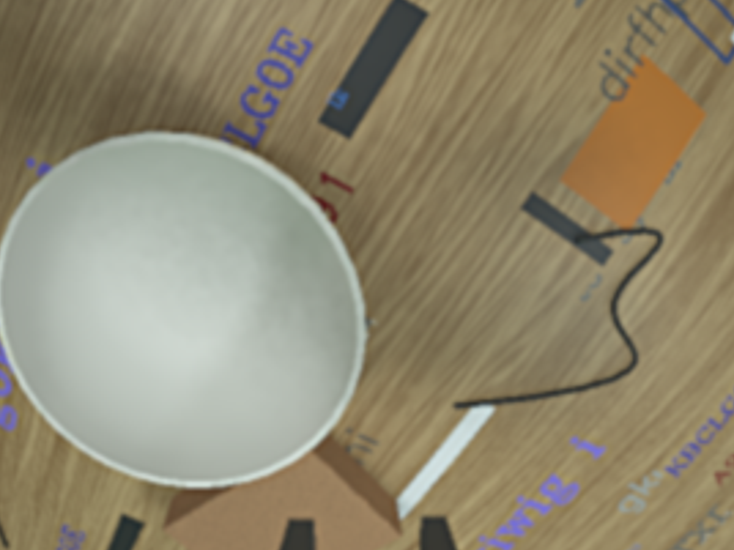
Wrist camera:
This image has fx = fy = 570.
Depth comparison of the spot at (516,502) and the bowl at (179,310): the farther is the spot at (516,502).
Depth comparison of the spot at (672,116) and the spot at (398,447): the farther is the spot at (398,447).
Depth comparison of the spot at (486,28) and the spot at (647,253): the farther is the spot at (647,253).
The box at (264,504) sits 295 mm from the camera.
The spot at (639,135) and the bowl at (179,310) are 253 mm apart.
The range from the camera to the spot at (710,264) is 290 mm.
